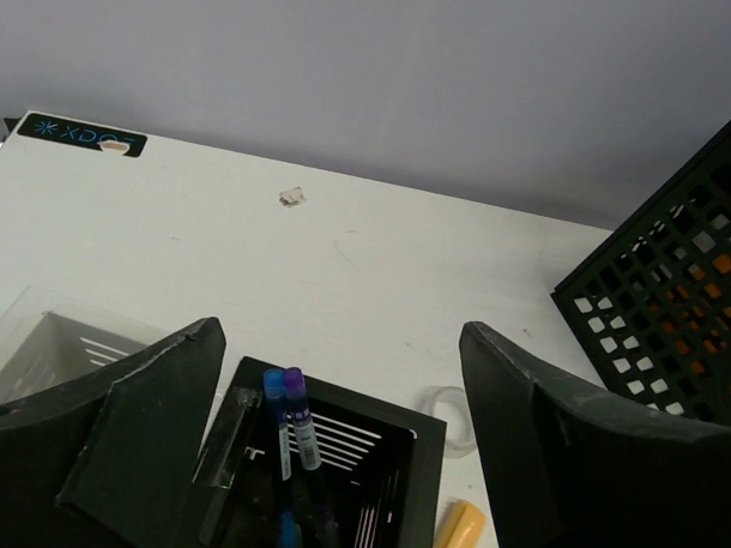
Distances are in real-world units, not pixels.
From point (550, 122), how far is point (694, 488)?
1.619ft

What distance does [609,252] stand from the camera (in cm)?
42.3

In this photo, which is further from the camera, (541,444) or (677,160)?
(677,160)

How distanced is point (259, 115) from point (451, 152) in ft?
0.678

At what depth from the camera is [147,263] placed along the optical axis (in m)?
0.391

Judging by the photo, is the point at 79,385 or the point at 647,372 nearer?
the point at 79,385

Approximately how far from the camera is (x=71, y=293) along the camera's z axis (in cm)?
35.8

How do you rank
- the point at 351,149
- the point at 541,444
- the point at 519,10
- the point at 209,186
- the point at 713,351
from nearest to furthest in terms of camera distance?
the point at 541,444
the point at 713,351
the point at 519,10
the point at 209,186
the point at 351,149

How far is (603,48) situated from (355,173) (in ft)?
0.873

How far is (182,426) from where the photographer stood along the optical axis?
119 mm

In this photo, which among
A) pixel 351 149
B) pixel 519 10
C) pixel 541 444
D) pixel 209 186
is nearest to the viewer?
pixel 541 444

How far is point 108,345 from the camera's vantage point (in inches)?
8.97

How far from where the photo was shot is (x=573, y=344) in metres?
0.461

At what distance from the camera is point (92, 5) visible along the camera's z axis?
382 mm

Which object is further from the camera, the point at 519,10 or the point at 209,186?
the point at 209,186

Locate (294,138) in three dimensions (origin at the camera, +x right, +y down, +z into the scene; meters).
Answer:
(-0.075, -0.143, 0.496)

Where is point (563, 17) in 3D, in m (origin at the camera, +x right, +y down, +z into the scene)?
(0.168, -0.217, 0.399)

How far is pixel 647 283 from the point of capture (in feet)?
1.292

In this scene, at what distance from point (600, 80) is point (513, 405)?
0.449 metres

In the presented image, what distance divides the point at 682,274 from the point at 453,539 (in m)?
0.262

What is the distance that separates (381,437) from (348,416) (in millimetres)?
22

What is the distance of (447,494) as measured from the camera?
0.343 metres

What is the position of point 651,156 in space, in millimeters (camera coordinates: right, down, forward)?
(319, -131, 527)
